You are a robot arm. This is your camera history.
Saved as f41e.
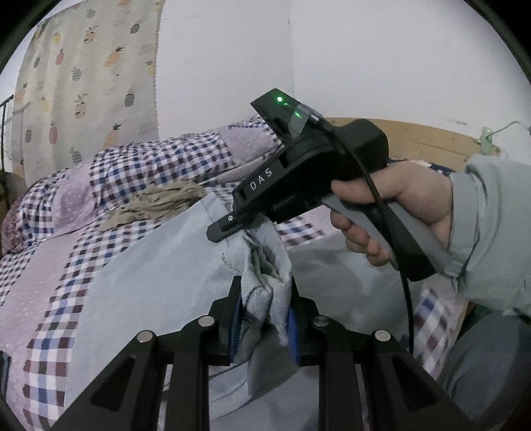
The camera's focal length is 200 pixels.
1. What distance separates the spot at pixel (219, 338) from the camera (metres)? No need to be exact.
around 0.07 m
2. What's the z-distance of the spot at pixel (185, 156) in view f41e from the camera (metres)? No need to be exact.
around 0.81 m
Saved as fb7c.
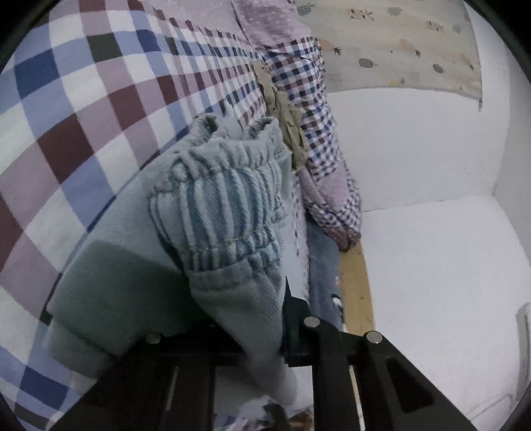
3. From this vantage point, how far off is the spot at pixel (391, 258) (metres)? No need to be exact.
around 1.32 m
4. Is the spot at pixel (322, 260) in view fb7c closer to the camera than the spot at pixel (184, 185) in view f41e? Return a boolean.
false
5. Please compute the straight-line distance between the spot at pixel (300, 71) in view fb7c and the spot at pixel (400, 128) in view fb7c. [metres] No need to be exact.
around 0.97 m
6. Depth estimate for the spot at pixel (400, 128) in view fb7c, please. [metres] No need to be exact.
around 1.06 m
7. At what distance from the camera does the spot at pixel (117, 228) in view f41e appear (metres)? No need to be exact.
around 0.54 m
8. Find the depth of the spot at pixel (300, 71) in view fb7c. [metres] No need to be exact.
around 0.56 m
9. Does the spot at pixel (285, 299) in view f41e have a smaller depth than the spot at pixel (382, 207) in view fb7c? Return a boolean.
true
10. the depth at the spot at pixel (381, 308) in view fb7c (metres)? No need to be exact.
around 1.12 m
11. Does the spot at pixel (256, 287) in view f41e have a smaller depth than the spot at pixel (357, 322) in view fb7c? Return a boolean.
true
